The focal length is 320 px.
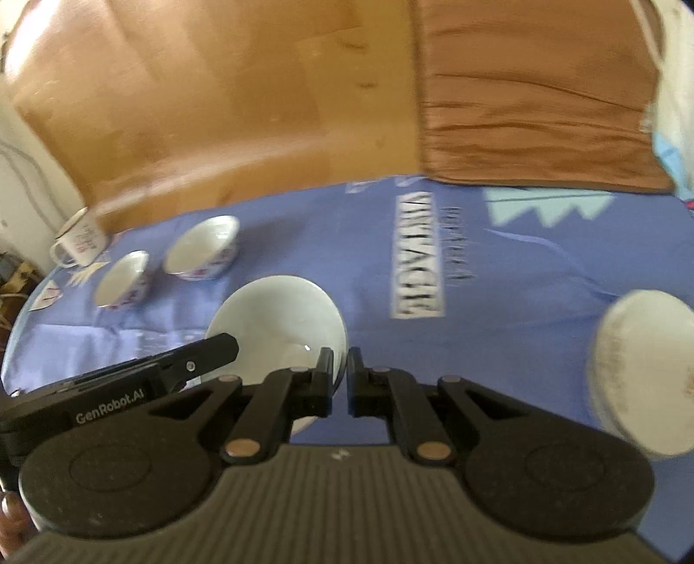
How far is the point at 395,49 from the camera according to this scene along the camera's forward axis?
1.020ft

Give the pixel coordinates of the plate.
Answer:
(642,373)

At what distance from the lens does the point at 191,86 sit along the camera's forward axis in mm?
372

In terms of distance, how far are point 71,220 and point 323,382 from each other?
0.692 metres

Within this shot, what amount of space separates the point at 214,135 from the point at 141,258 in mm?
222

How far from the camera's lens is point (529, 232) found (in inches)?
9.33

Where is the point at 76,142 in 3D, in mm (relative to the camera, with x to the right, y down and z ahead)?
(-528, -273, 449)

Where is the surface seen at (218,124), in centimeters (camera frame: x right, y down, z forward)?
(-17.6, -22.9, 41.9)

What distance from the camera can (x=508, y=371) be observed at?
17.0cm

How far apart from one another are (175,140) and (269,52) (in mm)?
221

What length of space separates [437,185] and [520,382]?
225 mm

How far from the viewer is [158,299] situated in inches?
12.84

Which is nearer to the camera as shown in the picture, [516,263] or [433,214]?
[516,263]

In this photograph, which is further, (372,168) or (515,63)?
(372,168)

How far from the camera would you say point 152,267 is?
1.248 feet

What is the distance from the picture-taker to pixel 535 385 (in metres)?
0.157

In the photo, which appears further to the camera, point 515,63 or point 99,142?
point 99,142

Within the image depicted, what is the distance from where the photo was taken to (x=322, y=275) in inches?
10.89
